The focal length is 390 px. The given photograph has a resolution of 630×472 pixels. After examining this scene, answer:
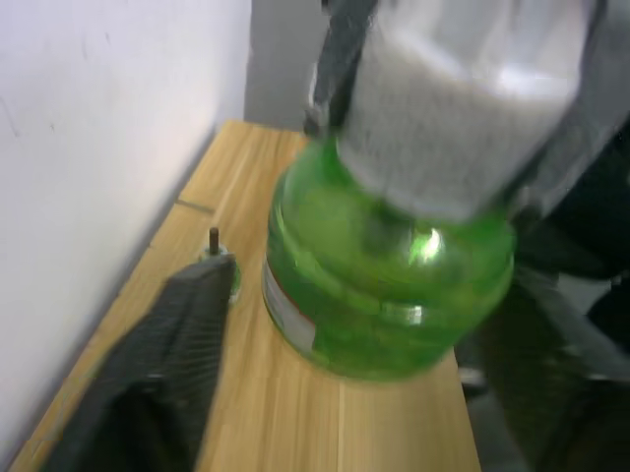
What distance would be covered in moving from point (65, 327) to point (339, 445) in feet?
0.702

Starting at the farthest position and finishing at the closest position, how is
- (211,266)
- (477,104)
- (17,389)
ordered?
(17,389)
(211,266)
(477,104)

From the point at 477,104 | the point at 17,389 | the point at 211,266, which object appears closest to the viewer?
the point at 477,104

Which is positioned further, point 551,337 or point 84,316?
point 84,316

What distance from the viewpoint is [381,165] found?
61 mm

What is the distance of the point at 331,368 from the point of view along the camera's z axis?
0.083m

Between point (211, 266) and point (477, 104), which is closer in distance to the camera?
point (477, 104)

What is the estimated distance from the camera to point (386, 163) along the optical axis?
0.061 meters

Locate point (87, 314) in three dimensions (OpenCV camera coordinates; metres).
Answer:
(-0.181, 0.063, 0.303)

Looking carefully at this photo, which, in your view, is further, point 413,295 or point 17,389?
point 17,389

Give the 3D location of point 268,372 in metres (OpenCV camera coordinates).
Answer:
(-0.036, 0.104, 0.292)

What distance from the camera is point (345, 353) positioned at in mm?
77

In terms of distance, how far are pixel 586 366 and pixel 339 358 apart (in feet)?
0.139

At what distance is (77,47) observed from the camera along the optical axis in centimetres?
25.0

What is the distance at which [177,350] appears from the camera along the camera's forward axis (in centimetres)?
6.0

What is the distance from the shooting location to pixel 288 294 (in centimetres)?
7.7

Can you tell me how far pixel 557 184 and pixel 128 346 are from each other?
0.244ft

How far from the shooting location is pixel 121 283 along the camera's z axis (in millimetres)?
349

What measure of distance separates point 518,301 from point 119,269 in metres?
0.349

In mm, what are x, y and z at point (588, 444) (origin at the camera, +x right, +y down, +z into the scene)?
(44, 34, 61)

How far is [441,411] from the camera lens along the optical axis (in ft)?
0.929

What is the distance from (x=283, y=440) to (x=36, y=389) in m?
0.172
